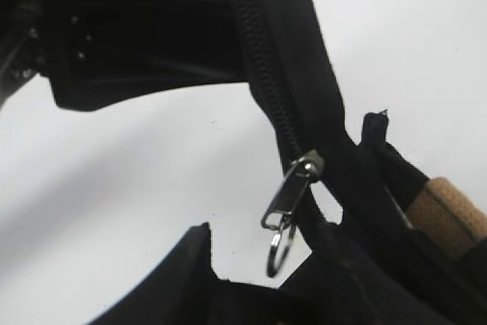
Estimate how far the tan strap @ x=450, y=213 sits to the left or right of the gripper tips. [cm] Right: 6.6 cm.
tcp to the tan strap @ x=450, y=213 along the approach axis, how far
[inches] 0.9 in.
